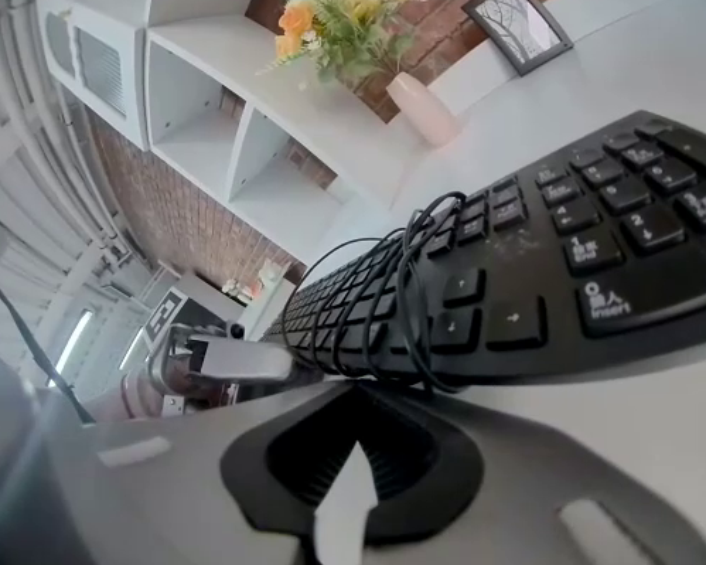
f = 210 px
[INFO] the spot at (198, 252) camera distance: 63.1 in
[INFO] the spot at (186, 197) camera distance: 39.5 in
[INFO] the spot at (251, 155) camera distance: 13.4 in
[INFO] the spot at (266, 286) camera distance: 43.8 in
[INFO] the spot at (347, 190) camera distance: 22.0 in
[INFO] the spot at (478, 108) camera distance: 9.9 in
